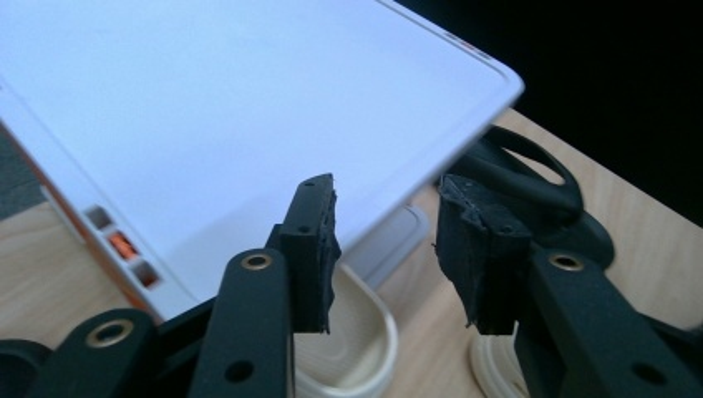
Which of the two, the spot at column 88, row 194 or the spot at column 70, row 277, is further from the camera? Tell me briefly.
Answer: The spot at column 70, row 277, I'd say.
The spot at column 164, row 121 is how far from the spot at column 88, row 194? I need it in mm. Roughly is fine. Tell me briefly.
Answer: That's roughly 46 millimeters.
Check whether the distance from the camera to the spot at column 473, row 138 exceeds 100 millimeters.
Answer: Yes
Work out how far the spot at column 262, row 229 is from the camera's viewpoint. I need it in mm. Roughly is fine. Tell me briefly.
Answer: The camera is 125 millimeters from the spot at column 262, row 229.
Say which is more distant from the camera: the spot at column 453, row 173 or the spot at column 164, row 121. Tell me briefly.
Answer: The spot at column 453, row 173 is further.
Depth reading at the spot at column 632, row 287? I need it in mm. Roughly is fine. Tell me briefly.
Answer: The depth is 370 millimeters.
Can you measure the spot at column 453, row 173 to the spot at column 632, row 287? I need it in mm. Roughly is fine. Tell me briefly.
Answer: Close to 220 millimeters.
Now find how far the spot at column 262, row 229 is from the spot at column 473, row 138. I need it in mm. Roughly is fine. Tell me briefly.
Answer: roughly 123 millimeters
